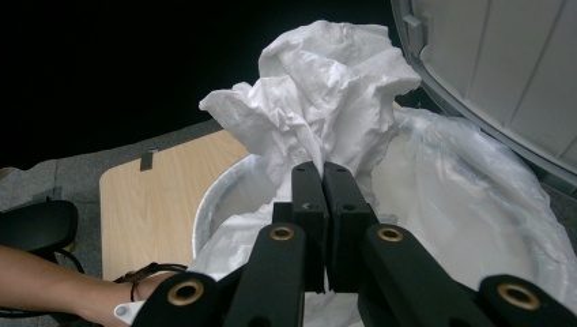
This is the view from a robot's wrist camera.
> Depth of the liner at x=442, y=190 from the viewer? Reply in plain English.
That's 228 mm.
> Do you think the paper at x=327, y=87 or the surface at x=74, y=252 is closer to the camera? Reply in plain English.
I'd say the paper at x=327, y=87.
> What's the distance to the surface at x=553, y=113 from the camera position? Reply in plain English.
Estimated at 157 mm.
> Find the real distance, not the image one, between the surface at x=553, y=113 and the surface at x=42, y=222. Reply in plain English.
It's about 593 mm.
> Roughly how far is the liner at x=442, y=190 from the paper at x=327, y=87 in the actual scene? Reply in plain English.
I get 154 mm.
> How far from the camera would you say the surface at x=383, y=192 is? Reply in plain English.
Approximately 288 mm.
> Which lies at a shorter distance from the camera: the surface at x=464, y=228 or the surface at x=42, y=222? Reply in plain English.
Should be the surface at x=464, y=228.
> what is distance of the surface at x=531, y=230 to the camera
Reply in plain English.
Depth: 177 mm.
